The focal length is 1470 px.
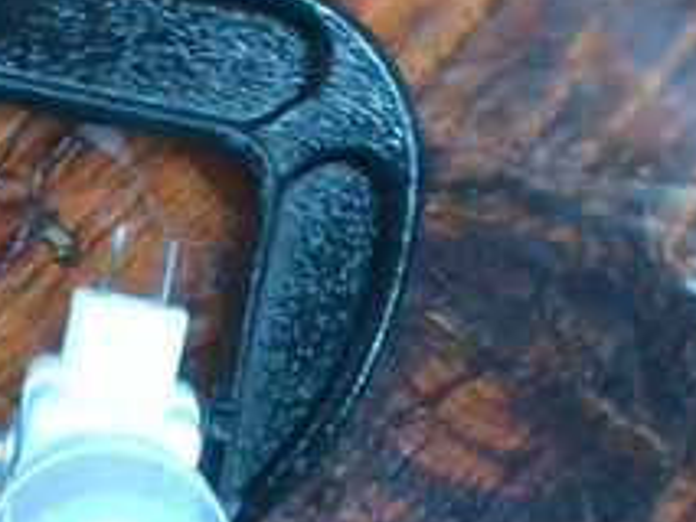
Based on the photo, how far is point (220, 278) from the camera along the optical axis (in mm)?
364

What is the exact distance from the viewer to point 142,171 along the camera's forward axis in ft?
1.176

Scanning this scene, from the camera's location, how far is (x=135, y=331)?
1.139 ft

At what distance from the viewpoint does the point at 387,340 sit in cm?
37.7

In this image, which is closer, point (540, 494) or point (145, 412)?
point (145, 412)

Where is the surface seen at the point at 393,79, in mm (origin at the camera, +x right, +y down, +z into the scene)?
(11, -43, 355)

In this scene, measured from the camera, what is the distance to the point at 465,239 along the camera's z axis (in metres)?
0.376

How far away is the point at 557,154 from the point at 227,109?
3.34 inches

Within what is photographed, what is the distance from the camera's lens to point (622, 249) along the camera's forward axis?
0.383 meters

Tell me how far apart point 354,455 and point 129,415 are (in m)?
0.070

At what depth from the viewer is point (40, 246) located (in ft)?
1.170

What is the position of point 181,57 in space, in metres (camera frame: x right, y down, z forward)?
(-0.039, -0.048, 0.346)

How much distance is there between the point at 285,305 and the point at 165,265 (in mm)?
31

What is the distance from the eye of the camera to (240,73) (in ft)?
1.144

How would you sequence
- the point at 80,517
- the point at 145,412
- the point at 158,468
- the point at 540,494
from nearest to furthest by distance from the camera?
the point at 80,517 < the point at 158,468 < the point at 145,412 < the point at 540,494

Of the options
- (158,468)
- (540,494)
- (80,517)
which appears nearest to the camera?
(80,517)

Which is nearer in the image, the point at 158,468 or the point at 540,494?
the point at 158,468

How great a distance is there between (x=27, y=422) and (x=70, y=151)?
7.0 centimetres

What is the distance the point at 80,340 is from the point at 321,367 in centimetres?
5.9

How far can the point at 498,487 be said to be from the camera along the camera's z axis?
1.268 feet

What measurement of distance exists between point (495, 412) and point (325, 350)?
5.1cm

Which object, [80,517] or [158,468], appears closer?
[80,517]

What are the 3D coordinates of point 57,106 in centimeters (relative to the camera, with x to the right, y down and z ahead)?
(-6.8, -3.6, 34.0)
